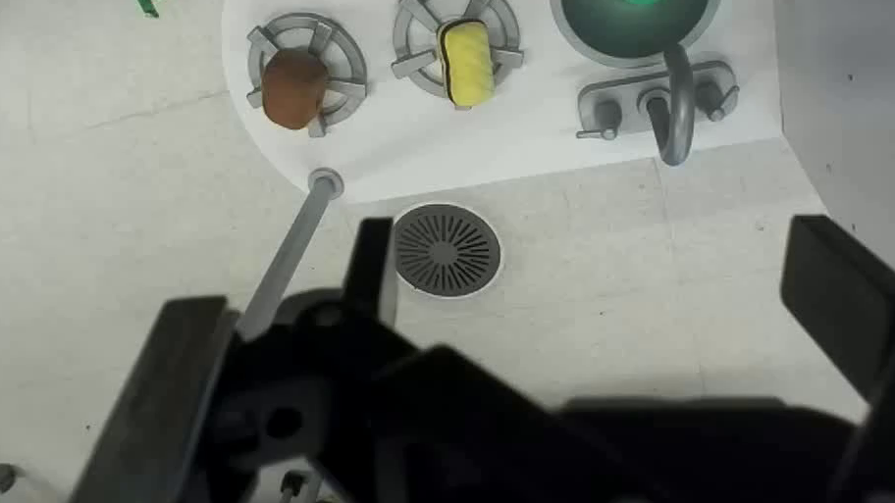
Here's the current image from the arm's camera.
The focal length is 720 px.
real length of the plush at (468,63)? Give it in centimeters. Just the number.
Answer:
8.2
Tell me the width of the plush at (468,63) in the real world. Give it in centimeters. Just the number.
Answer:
4.8
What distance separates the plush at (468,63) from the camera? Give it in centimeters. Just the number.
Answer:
67.9
